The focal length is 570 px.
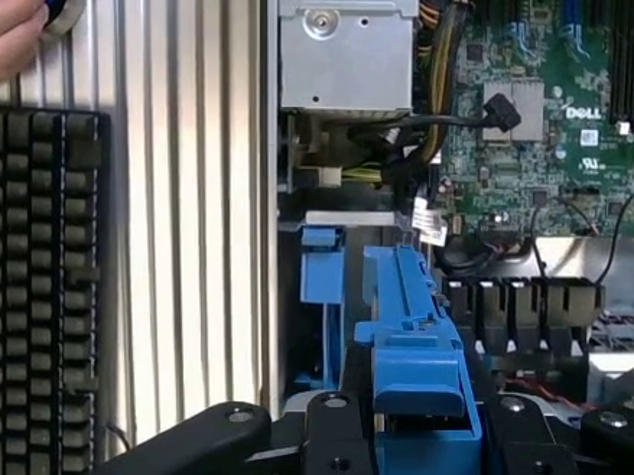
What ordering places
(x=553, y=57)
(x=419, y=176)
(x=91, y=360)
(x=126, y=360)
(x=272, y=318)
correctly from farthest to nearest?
(x=126, y=360) → (x=91, y=360) → (x=553, y=57) → (x=419, y=176) → (x=272, y=318)

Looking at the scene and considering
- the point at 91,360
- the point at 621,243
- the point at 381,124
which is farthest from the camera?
the point at 91,360

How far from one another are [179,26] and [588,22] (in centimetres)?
30.8

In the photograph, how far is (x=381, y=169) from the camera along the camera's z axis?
35.6cm

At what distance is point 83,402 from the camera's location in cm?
45.4

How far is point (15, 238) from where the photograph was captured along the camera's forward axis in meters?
0.43

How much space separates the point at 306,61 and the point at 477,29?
193 mm

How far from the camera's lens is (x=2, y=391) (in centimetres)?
45.8

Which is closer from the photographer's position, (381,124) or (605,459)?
(605,459)

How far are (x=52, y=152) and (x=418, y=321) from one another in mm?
361

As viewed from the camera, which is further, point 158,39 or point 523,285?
point 158,39

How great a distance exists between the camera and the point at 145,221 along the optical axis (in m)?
0.47

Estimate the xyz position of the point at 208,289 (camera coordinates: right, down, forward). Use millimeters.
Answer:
(-86, 41, 472)

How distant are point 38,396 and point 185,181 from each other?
0.20m

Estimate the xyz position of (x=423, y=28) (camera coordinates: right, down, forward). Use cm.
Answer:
(7.2, -14.2, 37.3)

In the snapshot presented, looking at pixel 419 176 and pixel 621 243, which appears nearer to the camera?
pixel 419 176

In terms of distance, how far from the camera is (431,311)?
0.508ft

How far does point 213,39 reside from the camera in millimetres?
437

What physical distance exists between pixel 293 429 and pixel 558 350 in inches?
11.45

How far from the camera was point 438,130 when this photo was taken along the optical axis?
0.34 m

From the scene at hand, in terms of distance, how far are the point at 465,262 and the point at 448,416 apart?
325 mm

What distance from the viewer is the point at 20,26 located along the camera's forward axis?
385 mm

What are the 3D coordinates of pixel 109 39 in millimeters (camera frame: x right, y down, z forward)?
(-160, -153, 443)
